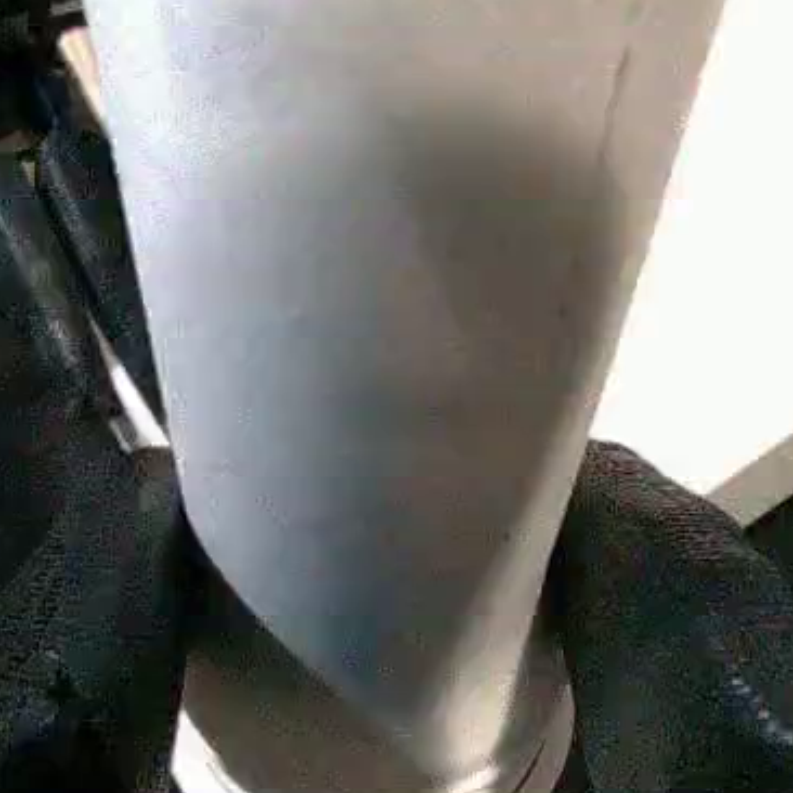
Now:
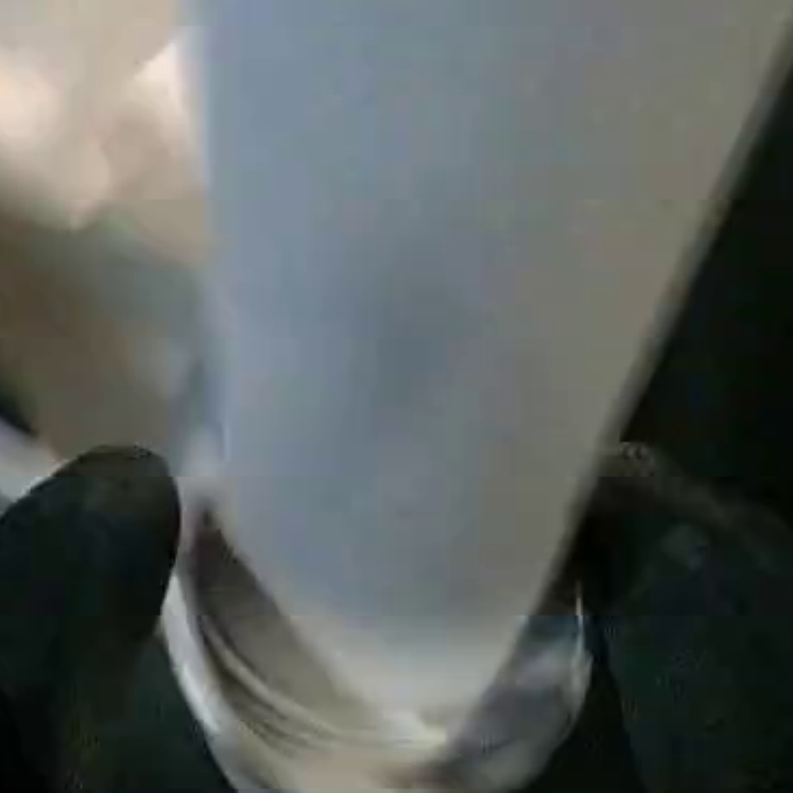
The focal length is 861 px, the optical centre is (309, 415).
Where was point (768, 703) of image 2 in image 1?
on the gripper
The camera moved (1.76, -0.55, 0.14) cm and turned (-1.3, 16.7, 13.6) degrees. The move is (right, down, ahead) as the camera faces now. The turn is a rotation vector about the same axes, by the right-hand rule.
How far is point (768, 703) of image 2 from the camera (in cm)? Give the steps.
Match in image 1: it moves with the camera, so can't triangulate
Depth: about 6.9 cm
